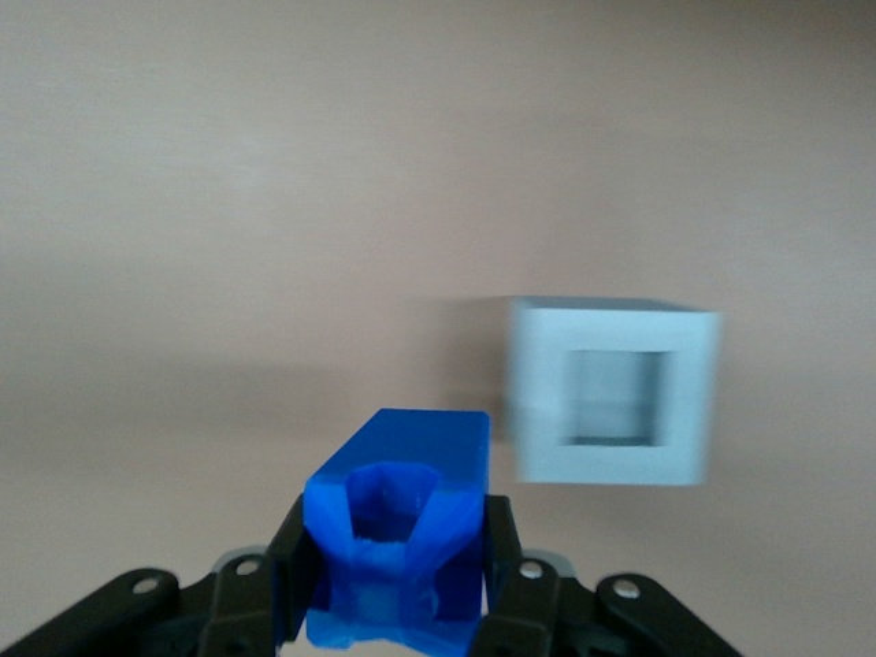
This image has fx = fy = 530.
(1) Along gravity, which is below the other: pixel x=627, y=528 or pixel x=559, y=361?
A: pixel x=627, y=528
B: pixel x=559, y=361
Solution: A
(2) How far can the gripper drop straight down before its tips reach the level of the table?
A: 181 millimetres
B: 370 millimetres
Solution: A
